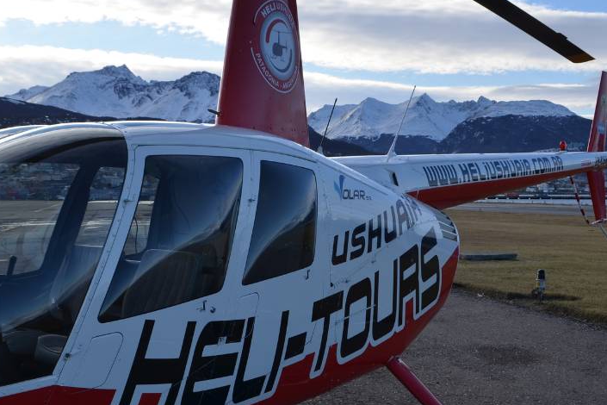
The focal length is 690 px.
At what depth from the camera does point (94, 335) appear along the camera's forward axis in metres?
3.37

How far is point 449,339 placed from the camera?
10.6 metres

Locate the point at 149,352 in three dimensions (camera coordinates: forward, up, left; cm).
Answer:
(358, -79, 81)

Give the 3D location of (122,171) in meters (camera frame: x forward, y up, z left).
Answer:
(3.69, 0.16, 0.97)

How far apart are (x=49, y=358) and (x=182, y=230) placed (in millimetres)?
981

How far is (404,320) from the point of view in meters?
5.72

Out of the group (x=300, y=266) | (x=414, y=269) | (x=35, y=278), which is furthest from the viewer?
(x=414, y=269)

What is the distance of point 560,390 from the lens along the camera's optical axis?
817 centimetres

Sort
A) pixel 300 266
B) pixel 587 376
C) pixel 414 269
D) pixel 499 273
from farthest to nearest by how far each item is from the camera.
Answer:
pixel 499 273 > pixel 587 376 > pixel 414 269 > pixel 300 266

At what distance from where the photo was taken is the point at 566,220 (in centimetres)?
5303

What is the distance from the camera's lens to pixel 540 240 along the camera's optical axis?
2929cm

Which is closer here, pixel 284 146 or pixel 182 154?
pixel 182 154

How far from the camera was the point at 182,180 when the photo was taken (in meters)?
3.93

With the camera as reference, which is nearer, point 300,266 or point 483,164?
point 300,266

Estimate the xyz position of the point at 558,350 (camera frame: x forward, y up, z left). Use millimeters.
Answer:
(10002, -2183, -3766)

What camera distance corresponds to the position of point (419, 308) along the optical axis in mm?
5922

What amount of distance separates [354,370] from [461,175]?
12.6 ft

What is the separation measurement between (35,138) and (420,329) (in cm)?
371

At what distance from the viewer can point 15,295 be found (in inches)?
130

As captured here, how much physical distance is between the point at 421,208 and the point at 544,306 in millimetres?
7860

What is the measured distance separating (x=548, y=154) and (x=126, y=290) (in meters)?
9.05

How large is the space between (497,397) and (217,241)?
5.22m

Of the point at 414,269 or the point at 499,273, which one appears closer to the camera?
the point at 414,269
